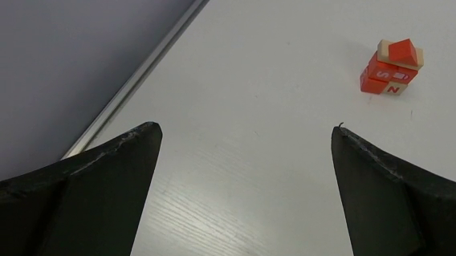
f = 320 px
Prompt: In a straight line, how far is the red-orange block located at (370, 85) from the fingertips? (Unit: mm) Answer in JSON.
Response: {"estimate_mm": 358}

Prompt: In a straight line, how far is the wood block tower located at (393, 67) from the fingertips? (Unit: mm) Answer in JSON.
Response: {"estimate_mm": 344}

